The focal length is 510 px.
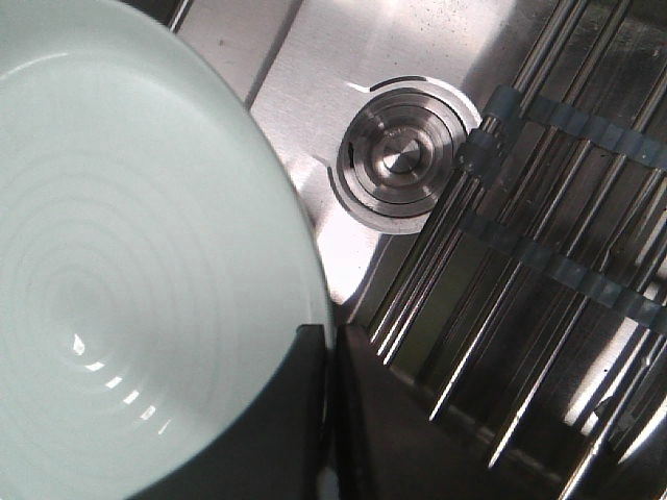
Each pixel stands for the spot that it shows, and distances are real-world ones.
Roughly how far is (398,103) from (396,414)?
0.387 m

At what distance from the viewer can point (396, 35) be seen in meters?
0.447

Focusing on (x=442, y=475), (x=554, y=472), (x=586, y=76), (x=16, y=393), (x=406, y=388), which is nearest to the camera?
(x=442, y=475)

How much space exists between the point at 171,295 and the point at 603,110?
1.128 ft

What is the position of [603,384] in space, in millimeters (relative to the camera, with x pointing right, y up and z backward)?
(183, -103, -353)

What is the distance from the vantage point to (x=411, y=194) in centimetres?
42.6

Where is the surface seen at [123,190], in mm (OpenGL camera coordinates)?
(-57, 12, -140)

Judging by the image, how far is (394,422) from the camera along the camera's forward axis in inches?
3.06

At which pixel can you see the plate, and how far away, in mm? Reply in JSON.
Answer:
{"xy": [125, 271], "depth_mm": 143}

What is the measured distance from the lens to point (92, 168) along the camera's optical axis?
0.470ft

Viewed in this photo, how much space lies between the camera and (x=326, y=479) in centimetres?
10.0

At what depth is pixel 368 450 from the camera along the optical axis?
0.229ft

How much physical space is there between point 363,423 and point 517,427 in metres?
0.351

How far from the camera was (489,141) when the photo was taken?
0.218 meters

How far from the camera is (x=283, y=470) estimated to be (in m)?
0.063

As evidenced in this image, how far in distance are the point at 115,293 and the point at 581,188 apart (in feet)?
0.976

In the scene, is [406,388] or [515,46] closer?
[406,388]

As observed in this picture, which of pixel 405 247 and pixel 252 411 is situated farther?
pixel 405 247
